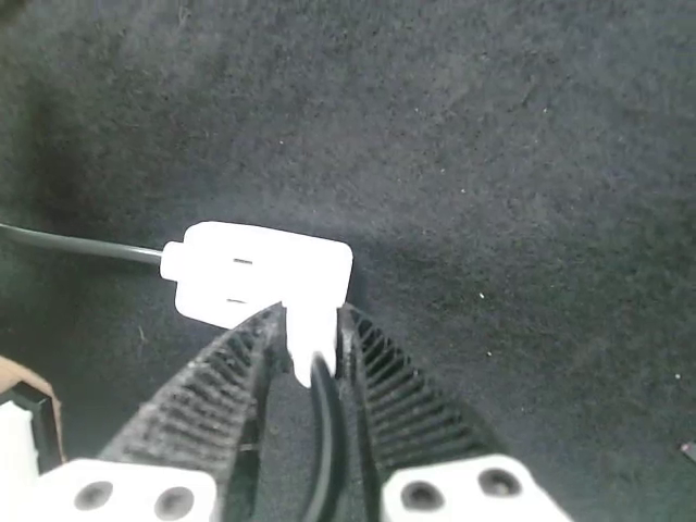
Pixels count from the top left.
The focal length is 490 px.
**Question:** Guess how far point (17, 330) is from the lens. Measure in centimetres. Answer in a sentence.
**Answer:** The camera is 17.2 cm from point (17, 330).

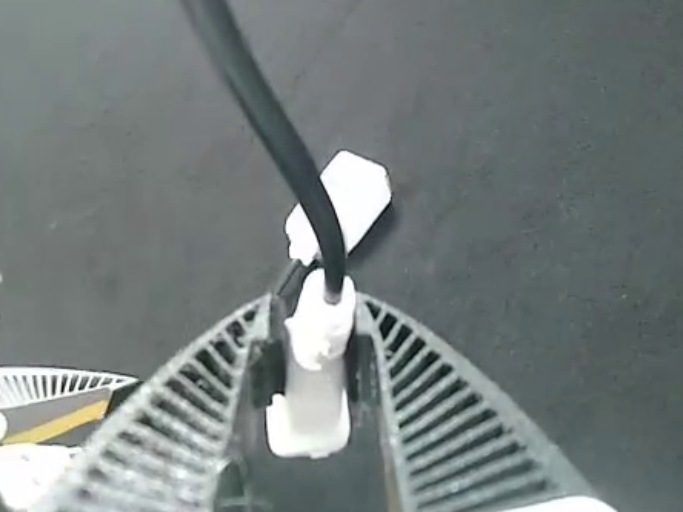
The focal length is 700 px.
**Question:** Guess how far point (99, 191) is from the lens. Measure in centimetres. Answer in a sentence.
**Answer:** The camera is 40.3 cm from point (99, 191).

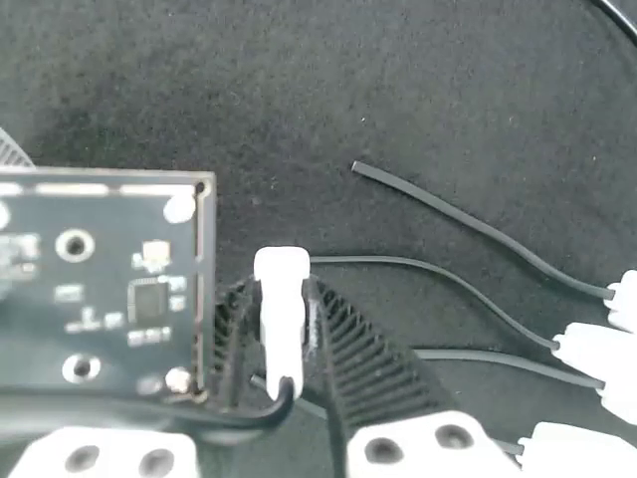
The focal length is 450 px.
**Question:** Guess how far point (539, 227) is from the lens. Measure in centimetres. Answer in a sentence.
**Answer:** The camera is 19.7 cm from point (539, 227).

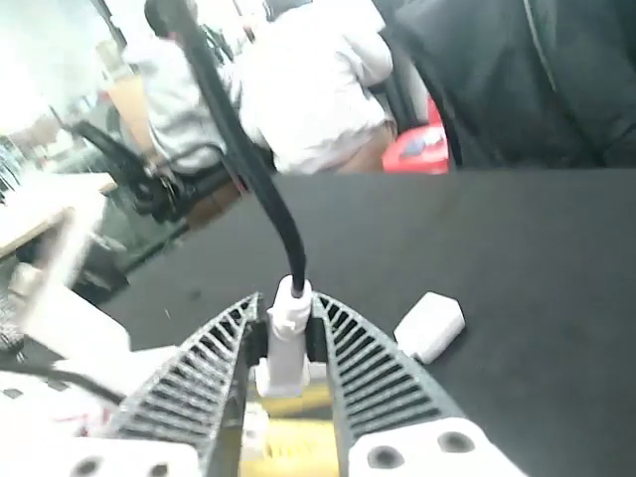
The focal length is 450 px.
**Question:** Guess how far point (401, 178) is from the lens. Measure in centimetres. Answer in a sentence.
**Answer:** The camera is 59.7 cm from point (401, 178).

